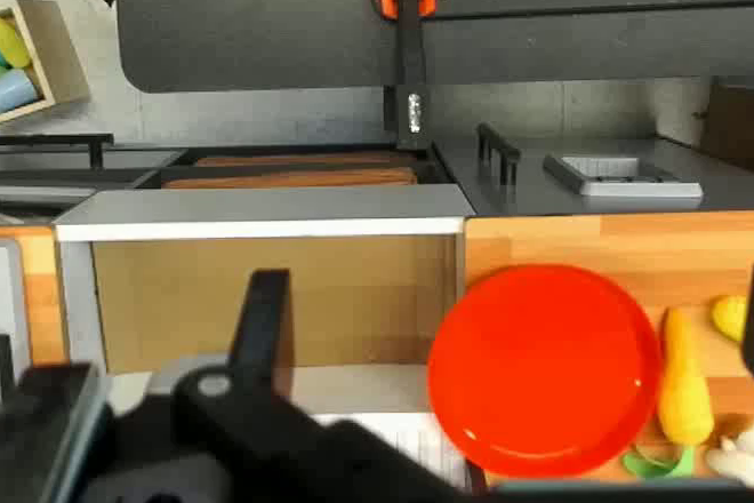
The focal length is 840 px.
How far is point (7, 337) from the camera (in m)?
0.661
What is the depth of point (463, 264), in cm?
68.2
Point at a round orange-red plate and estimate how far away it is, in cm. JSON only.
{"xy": [545, 350], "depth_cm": 67.8}
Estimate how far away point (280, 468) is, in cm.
9.1
